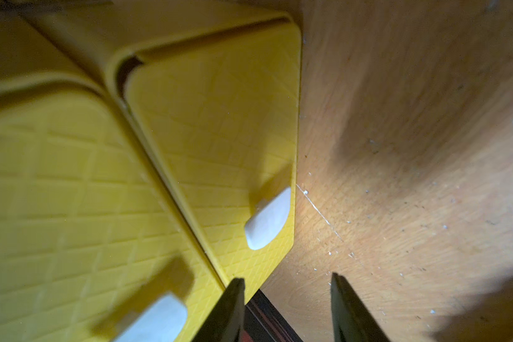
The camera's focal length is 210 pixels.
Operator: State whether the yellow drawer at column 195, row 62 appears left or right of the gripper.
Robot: left
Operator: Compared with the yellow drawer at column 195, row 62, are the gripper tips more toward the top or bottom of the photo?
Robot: bottom
